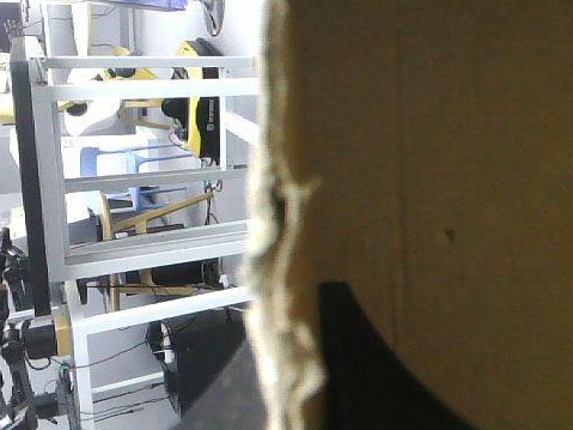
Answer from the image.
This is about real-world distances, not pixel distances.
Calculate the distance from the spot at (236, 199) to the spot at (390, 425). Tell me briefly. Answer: 3.52m
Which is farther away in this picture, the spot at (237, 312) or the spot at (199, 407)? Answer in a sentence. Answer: The spot at (237, 312) is further.
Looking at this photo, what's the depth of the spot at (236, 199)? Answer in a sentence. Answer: It's roughly 3.57m from the lens.
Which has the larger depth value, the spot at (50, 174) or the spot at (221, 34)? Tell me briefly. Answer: The spot at (221, 34), I'd say.
